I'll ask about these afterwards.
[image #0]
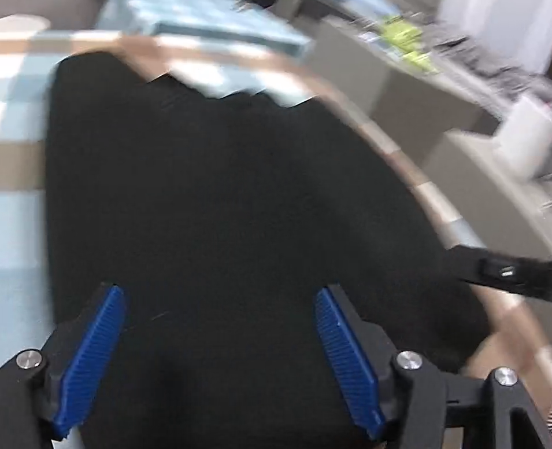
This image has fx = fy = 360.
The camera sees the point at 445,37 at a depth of 245 centimeters.
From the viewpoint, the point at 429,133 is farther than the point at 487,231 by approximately 52 centimeters.
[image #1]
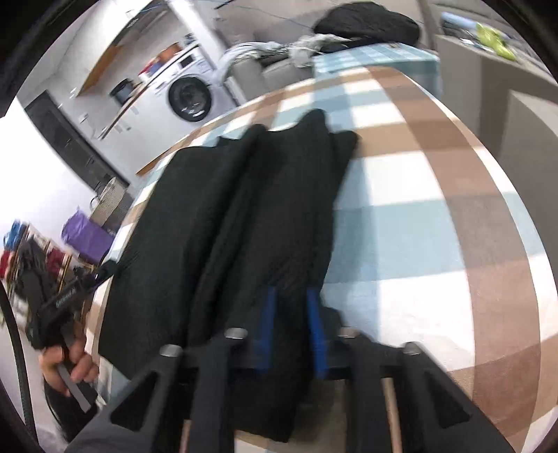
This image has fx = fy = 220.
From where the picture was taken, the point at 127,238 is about 36 centimeters away.
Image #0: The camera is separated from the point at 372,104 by 85 centimeters.
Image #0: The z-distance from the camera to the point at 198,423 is 15 centimeters.
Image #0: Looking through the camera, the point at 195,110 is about 33 centimeters away.
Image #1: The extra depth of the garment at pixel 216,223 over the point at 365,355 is 13 centimeters.
